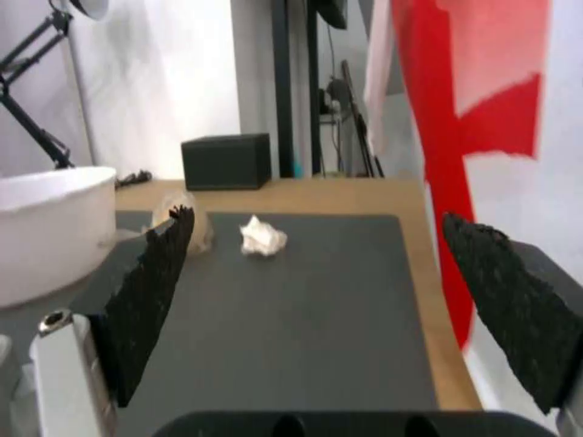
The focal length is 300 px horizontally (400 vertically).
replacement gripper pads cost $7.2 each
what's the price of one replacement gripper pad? $7.2
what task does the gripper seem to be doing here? It looks like the open gripper is about to pick up something from the table, possibly to put it in the container on the left.
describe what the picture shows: An open two-fingered gripper faces a table with a dark grey mat, a crumpled whitish item, a translucent lump, a black box and a white round container, with red and white material hanging on the right.
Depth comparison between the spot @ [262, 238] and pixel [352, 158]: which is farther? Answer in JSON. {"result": "pixel [352, 158]"}
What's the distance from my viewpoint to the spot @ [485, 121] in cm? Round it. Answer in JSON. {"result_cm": 17}
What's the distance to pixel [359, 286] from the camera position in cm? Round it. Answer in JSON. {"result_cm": 37}
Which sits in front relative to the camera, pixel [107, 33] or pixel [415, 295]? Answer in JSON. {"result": "pixel [415, 295]"}
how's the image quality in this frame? bright but soft and a bit blurry
